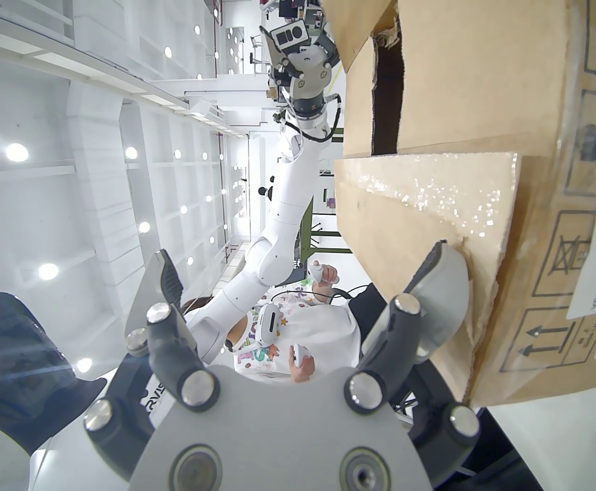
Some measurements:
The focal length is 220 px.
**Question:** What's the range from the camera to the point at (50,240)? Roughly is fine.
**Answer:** 3.1 meters or so.

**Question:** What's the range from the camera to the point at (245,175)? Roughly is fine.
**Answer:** 6.9 meters or so.

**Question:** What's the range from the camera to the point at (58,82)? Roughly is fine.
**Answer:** 3.1 meters or so.

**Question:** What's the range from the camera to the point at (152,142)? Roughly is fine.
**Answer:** 4.6 meters or so.

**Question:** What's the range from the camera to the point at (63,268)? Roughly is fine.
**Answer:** 3.3 meters or so.

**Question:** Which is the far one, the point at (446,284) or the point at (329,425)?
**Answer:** Probably the point at (446,284).

